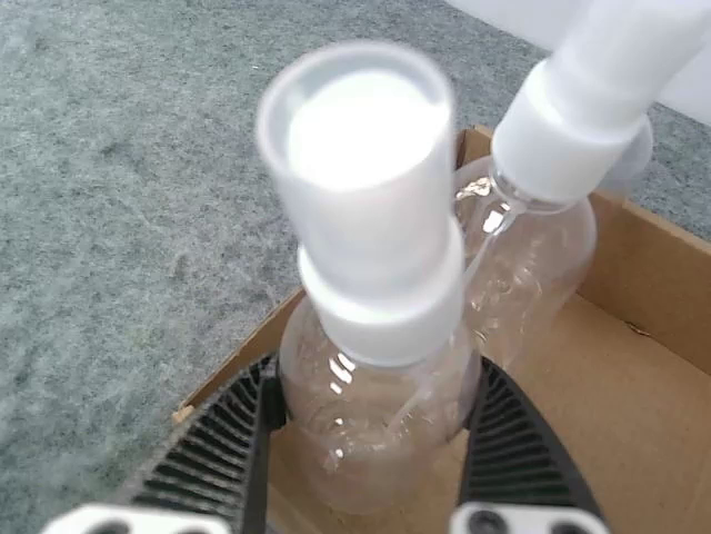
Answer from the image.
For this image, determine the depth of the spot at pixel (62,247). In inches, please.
~10.5 inches.
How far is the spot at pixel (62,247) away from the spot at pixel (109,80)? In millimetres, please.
~131 millimetres.
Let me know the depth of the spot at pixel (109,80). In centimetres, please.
~33.4 centimetres.
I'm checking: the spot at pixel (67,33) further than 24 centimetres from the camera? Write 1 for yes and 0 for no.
1
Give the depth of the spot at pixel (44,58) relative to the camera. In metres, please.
~0.341 metres.
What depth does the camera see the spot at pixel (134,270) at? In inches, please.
~10.4 inches.
